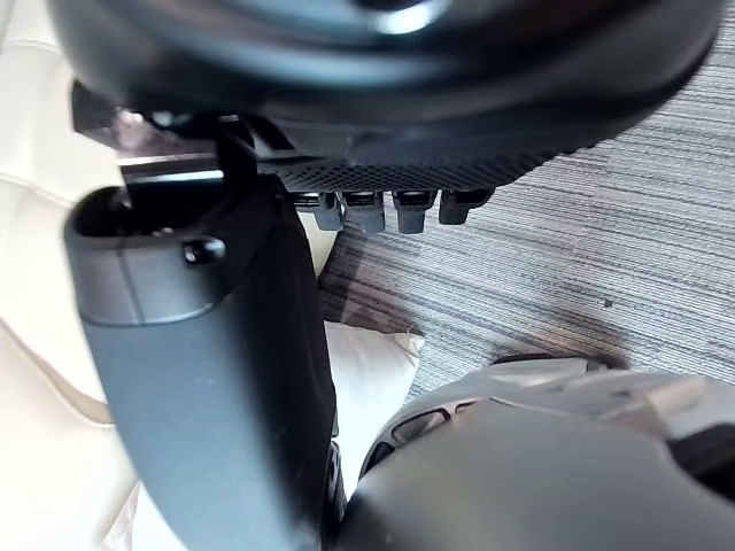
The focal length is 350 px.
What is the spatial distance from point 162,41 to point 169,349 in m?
0.04

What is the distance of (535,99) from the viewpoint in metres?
0.05

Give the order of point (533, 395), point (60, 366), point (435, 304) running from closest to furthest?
1. point (533, 395)
2. point (60, 366)
3. point (435, 304)

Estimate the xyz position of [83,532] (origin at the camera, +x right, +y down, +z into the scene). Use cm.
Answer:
(-35.7, 30.6, 40.6)

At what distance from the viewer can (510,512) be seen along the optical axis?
3.04 inches

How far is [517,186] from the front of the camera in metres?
0.61

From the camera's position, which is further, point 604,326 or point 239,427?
point 604,326

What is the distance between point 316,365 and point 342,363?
0.43 m

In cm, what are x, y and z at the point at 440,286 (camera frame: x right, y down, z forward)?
(12.0, 1.3, 65.5)

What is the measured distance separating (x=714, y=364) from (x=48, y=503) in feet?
2.91

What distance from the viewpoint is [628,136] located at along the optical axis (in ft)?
1.82

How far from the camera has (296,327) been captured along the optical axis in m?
0.06

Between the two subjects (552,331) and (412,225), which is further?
(552,331)

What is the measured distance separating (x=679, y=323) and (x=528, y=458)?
582 millimetres

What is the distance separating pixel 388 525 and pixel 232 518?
3.7cm

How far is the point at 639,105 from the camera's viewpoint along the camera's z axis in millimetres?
53

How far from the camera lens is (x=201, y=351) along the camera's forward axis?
4.7cm

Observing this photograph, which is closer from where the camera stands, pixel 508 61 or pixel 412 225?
pixel 508 61

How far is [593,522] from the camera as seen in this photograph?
0.10 m

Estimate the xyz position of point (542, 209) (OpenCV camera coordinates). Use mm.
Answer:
(283, -120, 593)

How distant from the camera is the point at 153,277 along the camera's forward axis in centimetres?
4.3

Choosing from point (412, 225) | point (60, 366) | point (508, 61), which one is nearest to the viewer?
point (508, 61)

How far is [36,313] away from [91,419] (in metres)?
0.17
